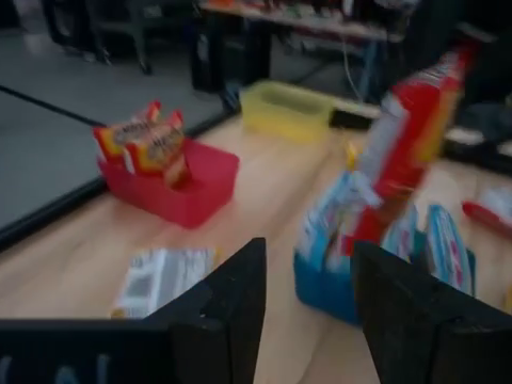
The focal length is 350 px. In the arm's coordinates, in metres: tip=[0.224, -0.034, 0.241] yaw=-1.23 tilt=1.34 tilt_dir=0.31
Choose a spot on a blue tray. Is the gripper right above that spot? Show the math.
Blue tray: at (325, 290)
Spot straight below the gripper: below the image
Error right in the image ≈ 0.067 m
Error up in the image ≈ 0.163 m
Image right, in the arm's axes = (cos(yaw), sin(yaw)) = (cos(-1.23), sin(-1.23)) = (0.334, -0.942)
Image up, in the arm's axes = (-sin(yaw), cos(yaw)) = (0.942, 0.334)
Move = error right * image right + error up * image up = 0.067 * (0.334, -0.942) + 0.163 * (0.942, 0.334) = (0.176, -0.009) m
Goal = tip + move = (0.224, -0.034) + (0.176, -0.009) = (0.400, -0.043) m
Length of the move = sqrt(0.176^2 + (-0.009)^2) = 0.176 m
Lined up (within 0.02 m)? 0.176 >= 0.02, so no
